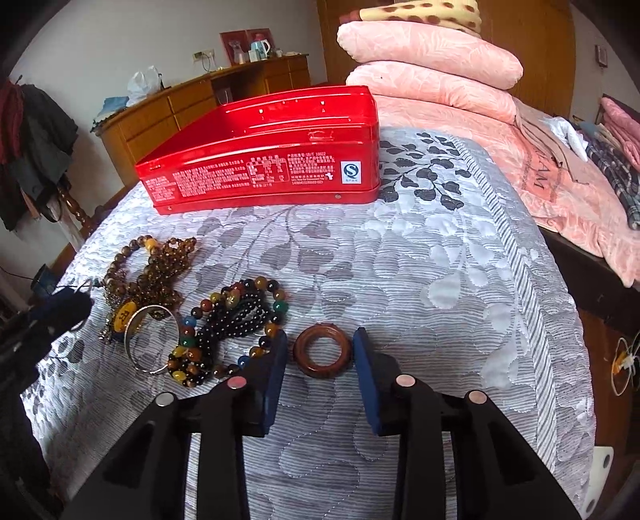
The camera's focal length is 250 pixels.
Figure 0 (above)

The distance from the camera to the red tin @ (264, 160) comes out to 17.6 cm.
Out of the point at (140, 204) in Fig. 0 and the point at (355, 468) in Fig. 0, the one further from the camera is the point at (140, 204) in Fig. 0.
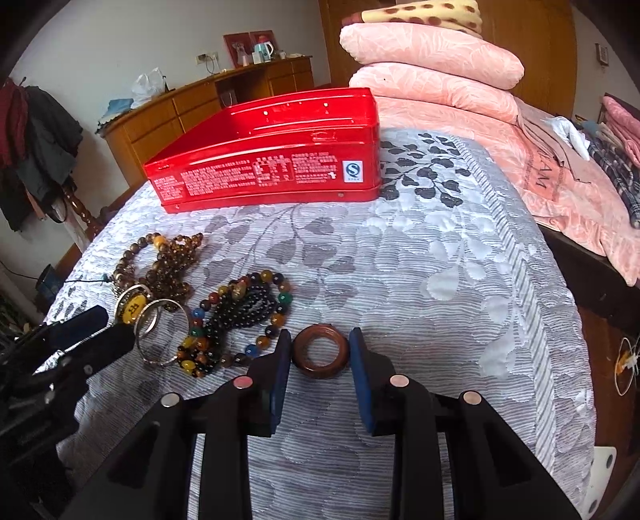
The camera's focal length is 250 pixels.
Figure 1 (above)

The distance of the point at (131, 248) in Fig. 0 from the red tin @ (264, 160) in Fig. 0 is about 16.4 cm.
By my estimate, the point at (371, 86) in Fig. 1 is 68.3 cm from the camera.
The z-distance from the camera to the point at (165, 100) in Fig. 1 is 103.2 cm.
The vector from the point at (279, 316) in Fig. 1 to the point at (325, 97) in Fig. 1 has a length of 34.7 cm.
